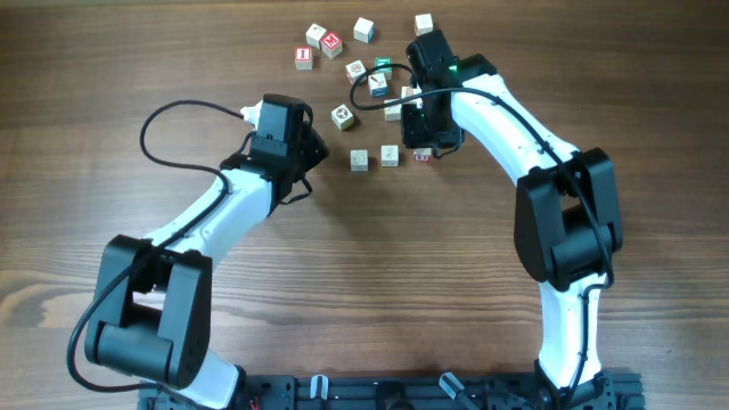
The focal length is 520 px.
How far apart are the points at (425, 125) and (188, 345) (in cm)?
49.2
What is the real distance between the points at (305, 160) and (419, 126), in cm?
18.8
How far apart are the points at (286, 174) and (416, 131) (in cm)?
26.2
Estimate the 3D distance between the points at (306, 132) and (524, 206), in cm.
39.1
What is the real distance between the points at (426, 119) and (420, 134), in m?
0.046
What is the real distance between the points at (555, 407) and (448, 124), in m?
0.416
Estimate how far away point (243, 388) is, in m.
0.702
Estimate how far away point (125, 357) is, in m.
0.454
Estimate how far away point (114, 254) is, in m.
0.453
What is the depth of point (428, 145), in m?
0.839
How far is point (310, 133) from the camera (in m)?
0.798
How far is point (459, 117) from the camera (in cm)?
65.1
